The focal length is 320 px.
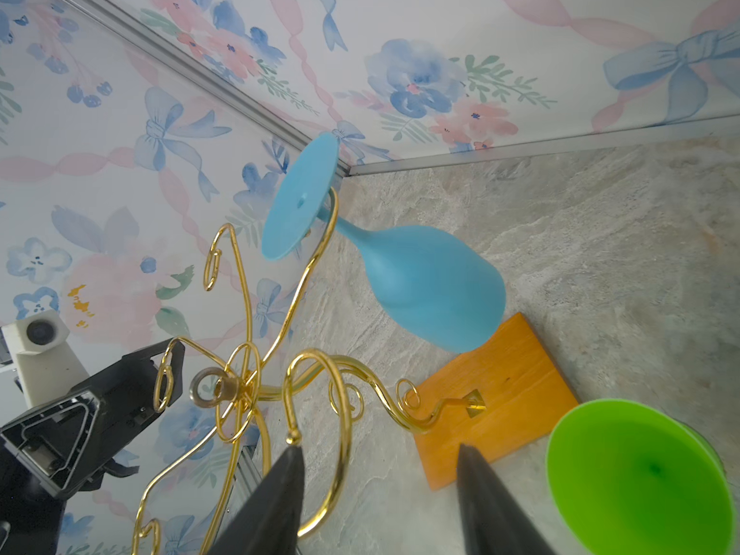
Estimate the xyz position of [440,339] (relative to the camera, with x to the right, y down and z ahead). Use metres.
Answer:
(0.052, 0.043, 0.236)

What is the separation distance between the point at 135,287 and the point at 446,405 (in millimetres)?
617

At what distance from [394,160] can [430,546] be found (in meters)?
0.632

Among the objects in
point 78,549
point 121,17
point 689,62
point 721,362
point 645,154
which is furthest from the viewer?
point 78,549

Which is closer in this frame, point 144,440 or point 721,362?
point 721,362

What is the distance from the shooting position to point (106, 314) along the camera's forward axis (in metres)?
0.622

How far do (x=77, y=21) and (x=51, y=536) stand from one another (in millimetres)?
695

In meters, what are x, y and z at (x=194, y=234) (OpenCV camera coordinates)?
(-0.371, -0.086, 0.697)

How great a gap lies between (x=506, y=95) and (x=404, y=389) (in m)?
0.418

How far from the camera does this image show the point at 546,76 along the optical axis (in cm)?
36.5

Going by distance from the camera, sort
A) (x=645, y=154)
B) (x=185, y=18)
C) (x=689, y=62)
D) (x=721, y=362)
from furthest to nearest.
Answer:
(x=185, y=18) → (x=645, y=154) → (x=689, y=62) → (x=721, y=362)

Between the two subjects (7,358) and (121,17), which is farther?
(121,17)

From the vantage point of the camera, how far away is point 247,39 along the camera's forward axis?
51.5 centimetres

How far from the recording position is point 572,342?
35.4 cm

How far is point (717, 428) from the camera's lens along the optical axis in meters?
0.259

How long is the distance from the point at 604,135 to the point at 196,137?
71.3 centimetres

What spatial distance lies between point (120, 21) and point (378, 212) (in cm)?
53.5

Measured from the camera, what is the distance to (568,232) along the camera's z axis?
0.388 meters

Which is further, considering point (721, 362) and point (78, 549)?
point (78, 549)

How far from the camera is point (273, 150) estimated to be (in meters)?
0.774

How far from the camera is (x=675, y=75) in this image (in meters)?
0.307

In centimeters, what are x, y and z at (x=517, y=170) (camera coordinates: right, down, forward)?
(21.4, -14.5, 46.3)

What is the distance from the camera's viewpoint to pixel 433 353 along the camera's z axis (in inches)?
19.22
